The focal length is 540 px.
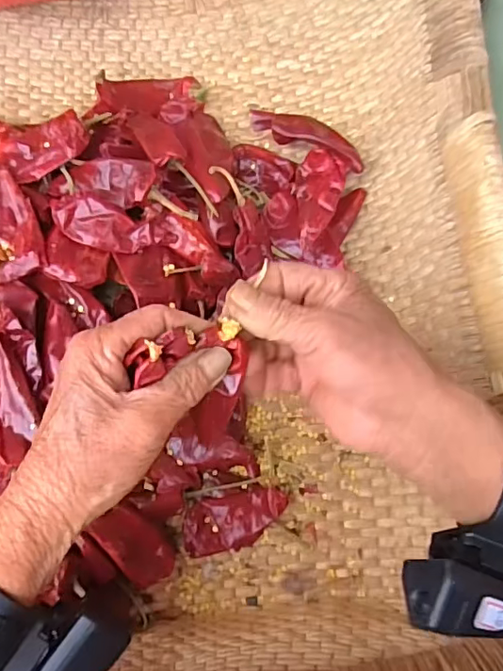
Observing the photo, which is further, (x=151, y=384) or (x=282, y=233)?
(x=282, y=233)

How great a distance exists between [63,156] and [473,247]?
293 millimetres

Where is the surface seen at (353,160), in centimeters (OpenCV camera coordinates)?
(7.9, -13.6, 41.7)

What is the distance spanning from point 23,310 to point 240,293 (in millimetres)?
159

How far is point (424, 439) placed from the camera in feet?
0.807

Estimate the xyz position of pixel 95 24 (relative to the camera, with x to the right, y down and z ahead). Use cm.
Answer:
(-12.8, -25.6, 44.2)

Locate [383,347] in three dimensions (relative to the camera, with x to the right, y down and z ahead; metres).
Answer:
(0.060, 0.005, 0.242)

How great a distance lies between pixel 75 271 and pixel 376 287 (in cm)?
22.7

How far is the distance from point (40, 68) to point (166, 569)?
40.0 centimetres

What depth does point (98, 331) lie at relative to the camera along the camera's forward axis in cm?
25.0

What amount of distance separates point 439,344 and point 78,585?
28.6cm

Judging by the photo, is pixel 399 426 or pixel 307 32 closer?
pixel 399 426

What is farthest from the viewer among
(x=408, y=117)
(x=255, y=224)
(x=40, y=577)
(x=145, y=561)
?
(x=408, y=117)

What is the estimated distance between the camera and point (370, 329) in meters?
0.247

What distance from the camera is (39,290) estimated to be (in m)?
0.367

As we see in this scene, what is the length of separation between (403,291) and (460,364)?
7.1 cm

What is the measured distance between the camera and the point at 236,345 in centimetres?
26.9

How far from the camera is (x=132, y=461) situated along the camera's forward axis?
0.779 feet

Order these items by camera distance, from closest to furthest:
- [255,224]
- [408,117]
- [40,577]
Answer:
[40,577] → [255,224] → [408,117]

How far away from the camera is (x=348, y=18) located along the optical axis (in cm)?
45.4

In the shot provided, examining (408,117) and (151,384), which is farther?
(408,117)

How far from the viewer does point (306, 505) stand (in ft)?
1.286

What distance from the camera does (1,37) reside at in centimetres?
43.0
